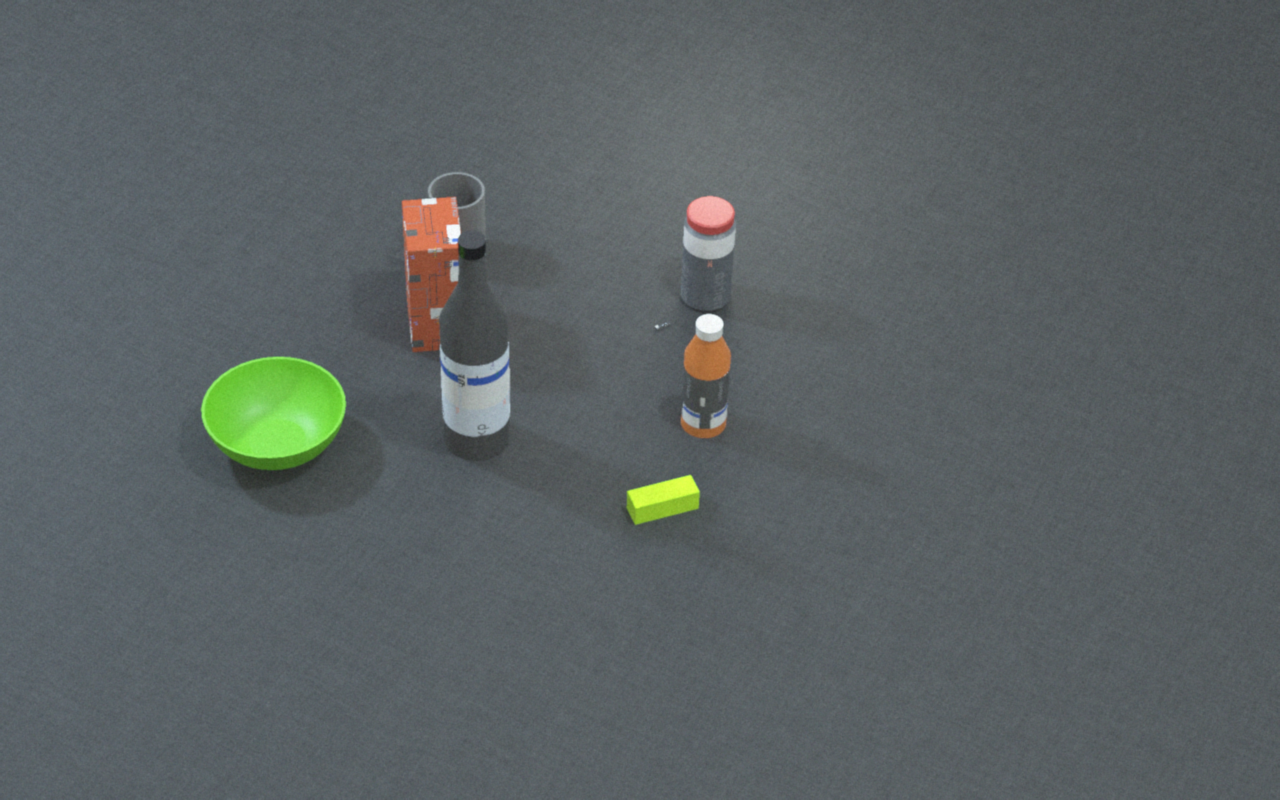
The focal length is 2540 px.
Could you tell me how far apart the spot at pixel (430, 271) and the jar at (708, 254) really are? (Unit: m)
0.33
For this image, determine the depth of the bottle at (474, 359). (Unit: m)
2.78
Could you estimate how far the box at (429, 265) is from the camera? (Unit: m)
2.92
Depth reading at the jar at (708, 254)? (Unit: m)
3.01
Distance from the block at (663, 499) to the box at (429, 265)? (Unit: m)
0.39
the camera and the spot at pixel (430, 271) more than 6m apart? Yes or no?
No
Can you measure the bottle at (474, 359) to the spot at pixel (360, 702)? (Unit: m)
0.40
